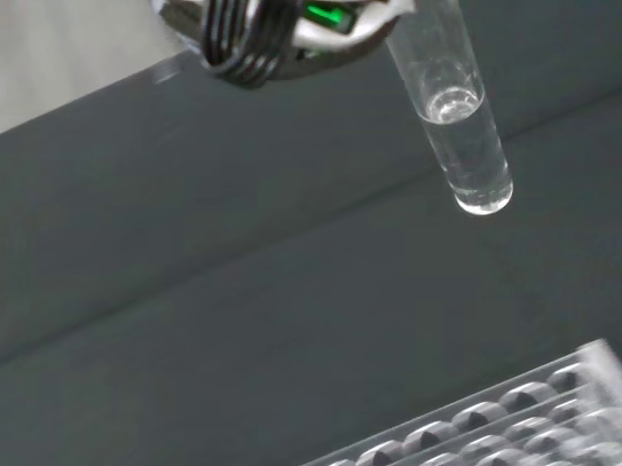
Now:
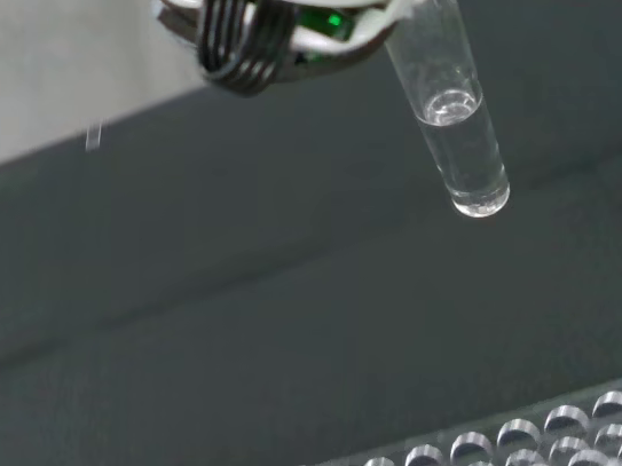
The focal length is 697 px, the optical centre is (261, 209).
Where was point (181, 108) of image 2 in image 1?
[44, 132]
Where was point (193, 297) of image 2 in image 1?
[47, 337]
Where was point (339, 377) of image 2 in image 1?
[194, 413]
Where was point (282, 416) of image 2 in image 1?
[134, 461]
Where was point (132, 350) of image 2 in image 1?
out of view
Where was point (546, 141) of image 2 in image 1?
[399, 150]
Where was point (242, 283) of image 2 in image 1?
[99, 318]
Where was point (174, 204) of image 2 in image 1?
[32, 236]
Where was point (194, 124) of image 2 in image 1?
[56, 148]
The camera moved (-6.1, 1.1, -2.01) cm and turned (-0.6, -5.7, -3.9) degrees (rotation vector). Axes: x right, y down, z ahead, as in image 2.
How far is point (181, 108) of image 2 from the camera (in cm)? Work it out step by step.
In image 1: (44, 132)
Lens distortion: small
With the camera's turn undone = (44, 132) rotated by (0.6, 5.7, 3.9) degrees = (124, 115)
Disparity in x = 124 − 181 = -57 px
Pixels from centre = 124 − 261 = -137 px
Depth = (focal length × move right − pixels from centre × move ahead) ÷ disparity = (697 × (-6.1) − (-137) × (-2.01)) ÷ (-57) = (-4251.7 − 275.37) ÷ (-57) = -4527.07 ÷ (-57) = 79.4 cm
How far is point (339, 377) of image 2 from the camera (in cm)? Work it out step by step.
In image 1: (194, 413)
Lens distortion: small
With the camera's turn undone = (194, 413) rotated by (0.6, 5.7, 3.9) degrees = (250, 401)
Disparity in x = 250 − 339 = -89 px
Pixels from centre = 250 − 261 = -11 px
Depth = (focal length × move right − pixels from centre × move ahead) ÷ disparity = (697 × (-6.1) − (-11) × (-2.01)) ÷ (-89) = (-4251.7 − 22.11) ÷ (-89) = -4273.81 ÷ (-89) = 48.0 cm
